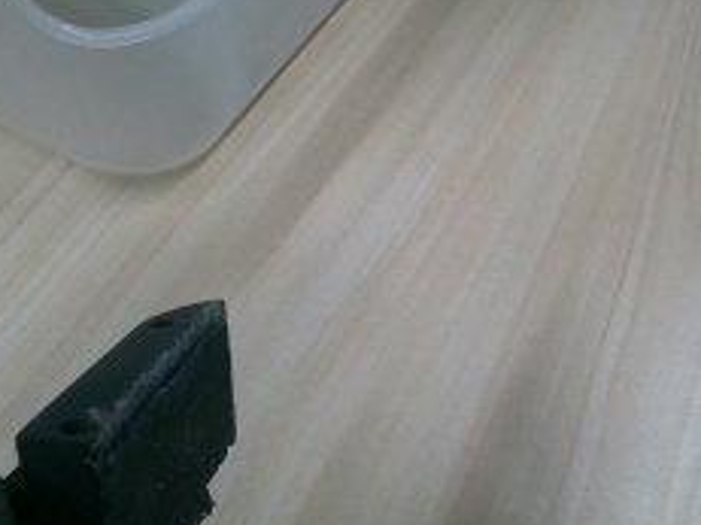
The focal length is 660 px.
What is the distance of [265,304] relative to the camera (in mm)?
155

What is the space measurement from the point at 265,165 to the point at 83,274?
51mm

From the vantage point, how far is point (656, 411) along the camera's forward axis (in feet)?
0.47

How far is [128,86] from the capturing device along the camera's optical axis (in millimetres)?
132

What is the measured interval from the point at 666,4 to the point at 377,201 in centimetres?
13.5

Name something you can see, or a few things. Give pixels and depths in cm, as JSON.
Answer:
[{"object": "bin", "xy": [113, 77], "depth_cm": 12.9}]

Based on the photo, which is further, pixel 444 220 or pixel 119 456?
pixel 444 220

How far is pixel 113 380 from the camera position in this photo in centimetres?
7.4

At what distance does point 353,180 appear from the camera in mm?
175

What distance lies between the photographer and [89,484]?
0.06 metres

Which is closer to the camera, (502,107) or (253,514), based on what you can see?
(253,514)

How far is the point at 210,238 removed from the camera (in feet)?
0.54

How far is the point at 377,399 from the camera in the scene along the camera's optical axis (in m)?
0.14

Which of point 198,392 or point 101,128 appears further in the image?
point 101,128

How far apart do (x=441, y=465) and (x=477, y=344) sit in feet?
0.10

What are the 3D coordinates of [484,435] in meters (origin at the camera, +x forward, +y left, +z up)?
(0.140, -0.029, -0.038)

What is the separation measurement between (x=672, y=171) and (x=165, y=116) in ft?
0.44

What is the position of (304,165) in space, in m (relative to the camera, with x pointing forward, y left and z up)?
(0.177, 0.011, 0.025)
